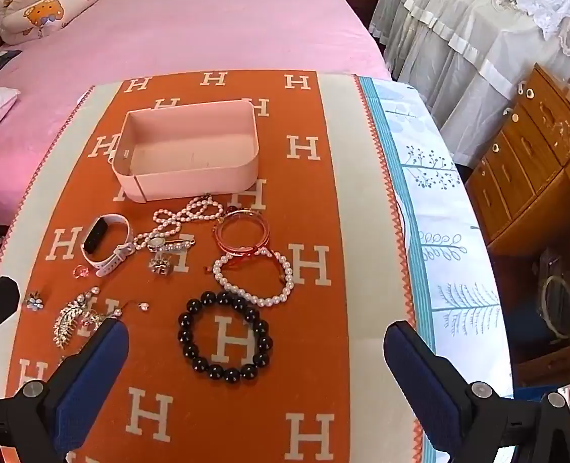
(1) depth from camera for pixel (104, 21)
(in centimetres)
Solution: About 102.4 cm.
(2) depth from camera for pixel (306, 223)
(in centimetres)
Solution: About 34.4 cm.
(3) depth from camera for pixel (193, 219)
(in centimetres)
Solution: About 33.6 cm.
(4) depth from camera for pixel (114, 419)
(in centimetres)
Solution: About 21.6 cm.
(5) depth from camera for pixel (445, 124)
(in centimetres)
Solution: About 118.8 cm.
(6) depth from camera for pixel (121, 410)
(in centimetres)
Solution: About 22.2 cm.
